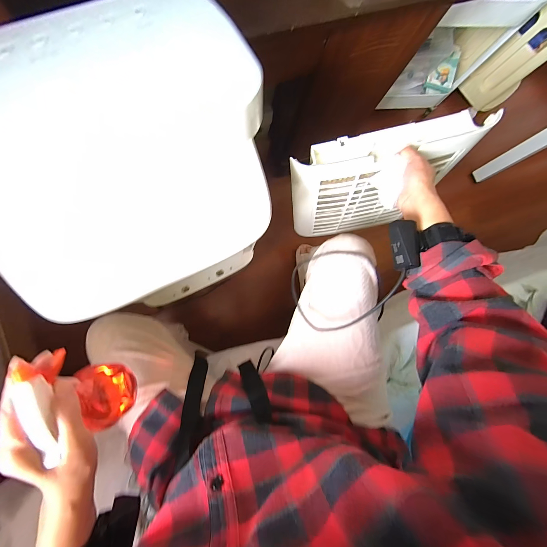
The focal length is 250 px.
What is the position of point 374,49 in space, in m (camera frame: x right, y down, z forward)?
(0.212, -0.473, 0.544)

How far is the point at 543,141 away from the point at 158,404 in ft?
4.849

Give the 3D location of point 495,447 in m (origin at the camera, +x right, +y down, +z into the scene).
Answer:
(0.145, 0.114, 0.172)

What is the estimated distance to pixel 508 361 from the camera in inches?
9.70

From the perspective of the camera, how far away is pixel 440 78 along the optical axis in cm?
98.8

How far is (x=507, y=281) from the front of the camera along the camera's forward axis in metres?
0.626

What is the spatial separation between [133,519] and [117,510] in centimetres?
2.3

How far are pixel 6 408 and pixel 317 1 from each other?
0.658 meters

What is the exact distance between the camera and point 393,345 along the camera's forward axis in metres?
0.523

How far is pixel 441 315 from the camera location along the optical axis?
11.97 inches

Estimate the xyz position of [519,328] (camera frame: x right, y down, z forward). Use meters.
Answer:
(0.255, 0.058, 0.274)

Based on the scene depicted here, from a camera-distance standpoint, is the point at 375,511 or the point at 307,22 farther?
the point at 307,22

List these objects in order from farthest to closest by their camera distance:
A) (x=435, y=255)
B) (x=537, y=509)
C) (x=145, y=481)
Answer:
1. (x=145, y=481)
2. (x=435, y=255)
3. (x=537, y=509)

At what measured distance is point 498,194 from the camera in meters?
1.186

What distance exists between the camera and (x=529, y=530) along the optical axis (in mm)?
135

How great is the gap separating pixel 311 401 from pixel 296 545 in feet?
0.749

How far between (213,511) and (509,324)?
361 mm

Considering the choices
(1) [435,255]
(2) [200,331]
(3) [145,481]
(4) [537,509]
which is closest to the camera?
(4) [537,509]

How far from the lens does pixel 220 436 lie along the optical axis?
0.301 metres

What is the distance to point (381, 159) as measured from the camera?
0.459 meters

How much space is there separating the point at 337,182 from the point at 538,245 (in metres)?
0.889

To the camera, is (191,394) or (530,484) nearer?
(530,484)

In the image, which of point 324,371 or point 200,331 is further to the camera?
point 200,331
